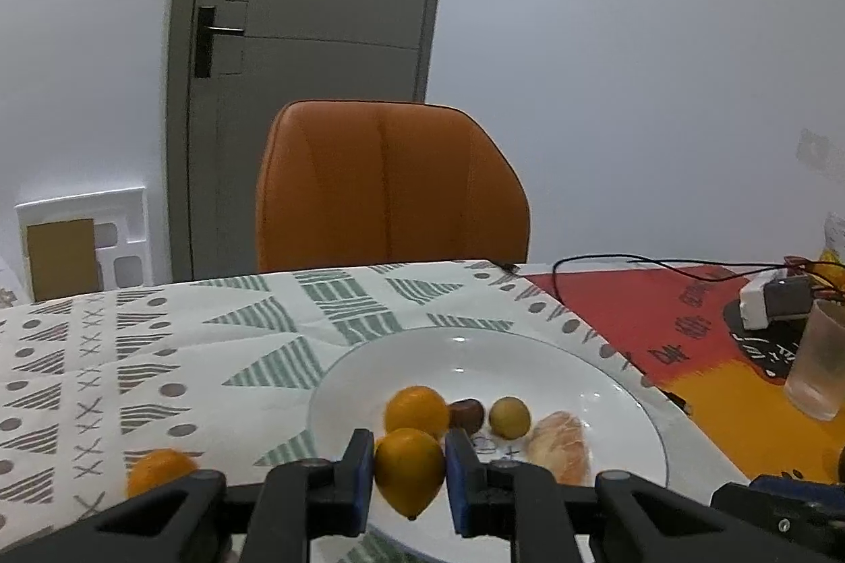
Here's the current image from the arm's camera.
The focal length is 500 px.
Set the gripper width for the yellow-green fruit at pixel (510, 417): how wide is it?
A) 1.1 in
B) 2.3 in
A) 1.1 in
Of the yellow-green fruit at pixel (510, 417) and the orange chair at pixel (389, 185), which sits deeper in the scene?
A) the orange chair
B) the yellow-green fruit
A) the orange chair
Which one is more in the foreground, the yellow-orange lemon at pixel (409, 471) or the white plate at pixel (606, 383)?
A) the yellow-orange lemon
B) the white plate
A) the yellow-orange lemon
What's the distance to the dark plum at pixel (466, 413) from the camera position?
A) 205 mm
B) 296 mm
B) 296 mm
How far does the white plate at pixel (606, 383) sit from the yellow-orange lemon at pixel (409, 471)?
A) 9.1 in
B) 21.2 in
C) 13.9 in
A) 9.1 in
